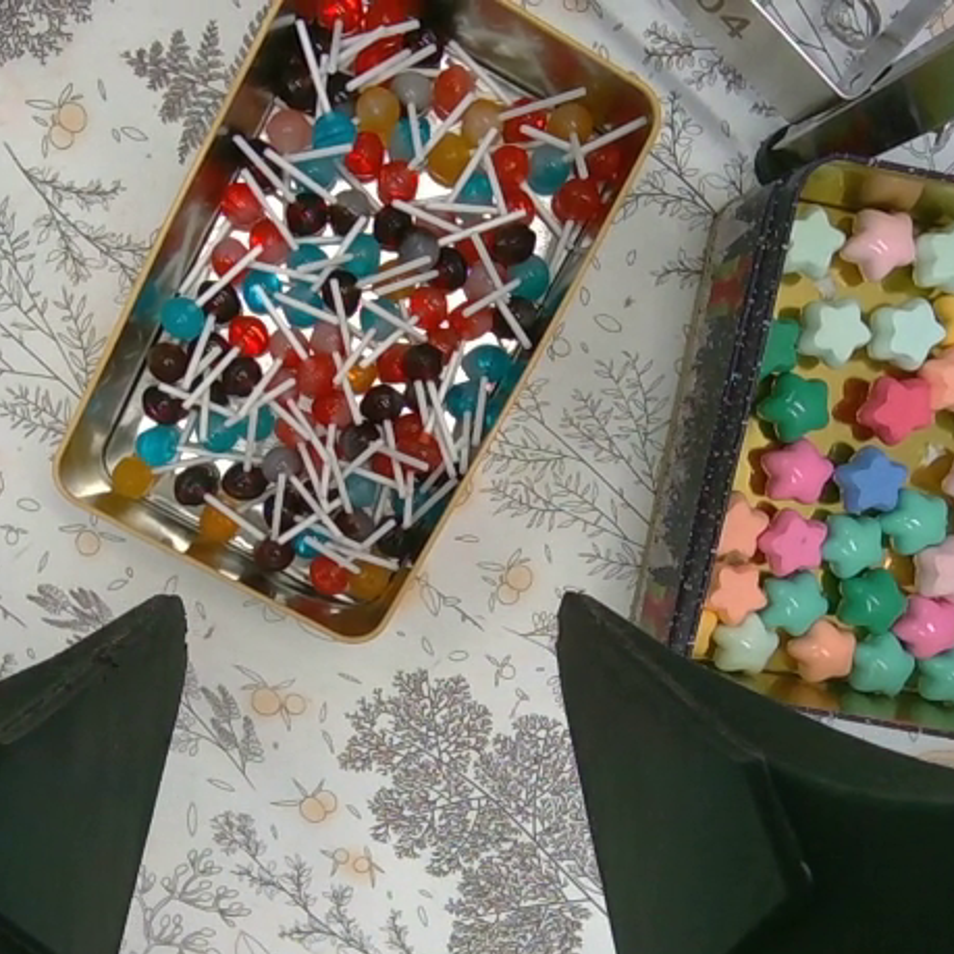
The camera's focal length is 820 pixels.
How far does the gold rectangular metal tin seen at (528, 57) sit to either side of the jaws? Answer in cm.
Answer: Should be 4.7 cm to the right.
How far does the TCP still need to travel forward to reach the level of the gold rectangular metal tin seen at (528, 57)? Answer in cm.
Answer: 18.8 cm.
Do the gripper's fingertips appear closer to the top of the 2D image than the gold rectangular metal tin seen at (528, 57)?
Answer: No.
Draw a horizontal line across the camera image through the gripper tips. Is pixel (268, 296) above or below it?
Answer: In the camera image, pixel (268, 296) is above the gripper tips.
